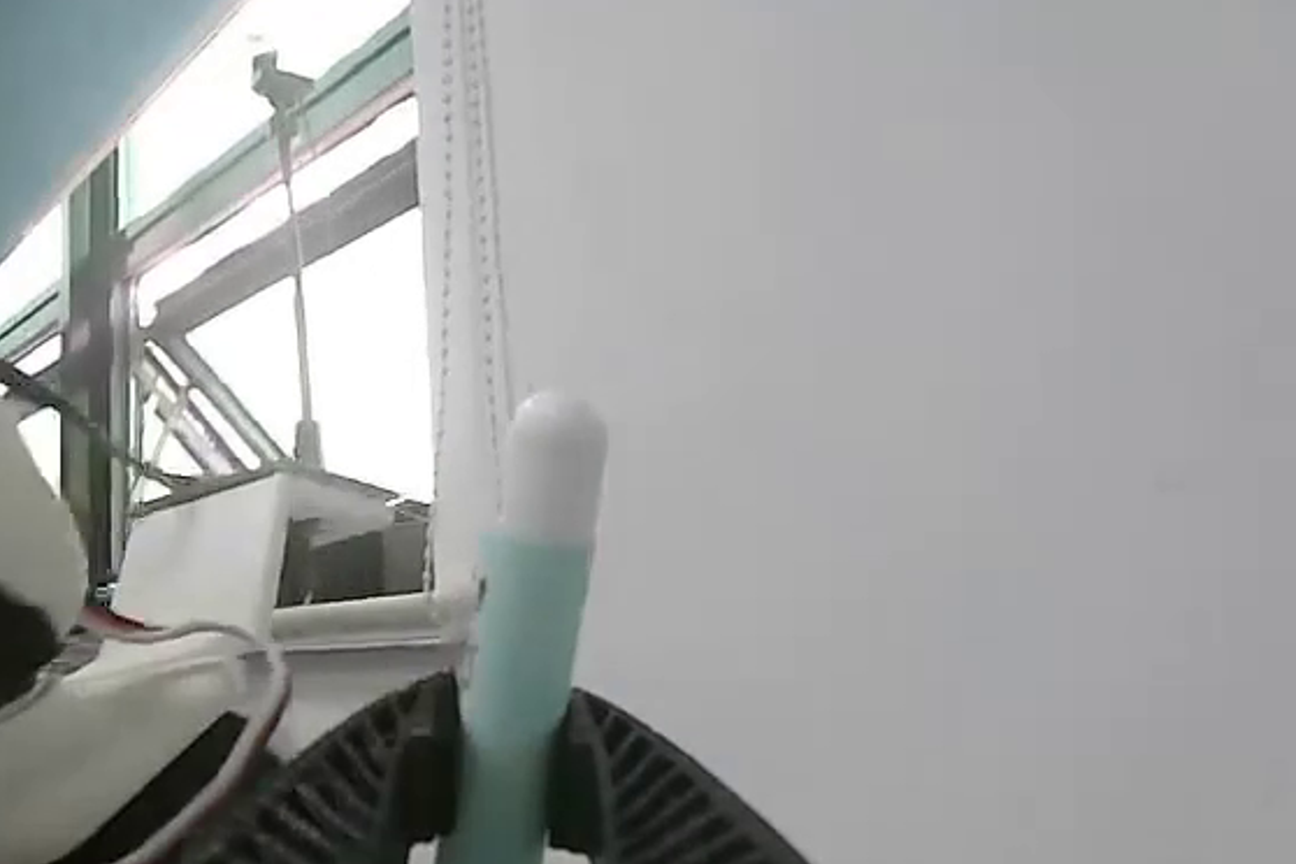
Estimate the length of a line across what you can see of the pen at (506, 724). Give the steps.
Physical span ≈ 1.1 cm
Edges: (459, 717), (556, 732)
Apparent span = √((556 - 459)² + (732 - 717)²) = 98 px
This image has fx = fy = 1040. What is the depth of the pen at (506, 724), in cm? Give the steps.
Distance = focal length × physical span / apparent span = 1040 × 1.1 / 98 = 11.7 cm
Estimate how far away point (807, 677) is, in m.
0.48
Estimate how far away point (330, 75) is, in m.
1.29
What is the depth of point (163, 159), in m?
1.73
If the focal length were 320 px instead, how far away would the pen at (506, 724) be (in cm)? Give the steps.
Distance = focal length × physical span / apparent span = 320 × 1.1 / 98 = 3.6 cm
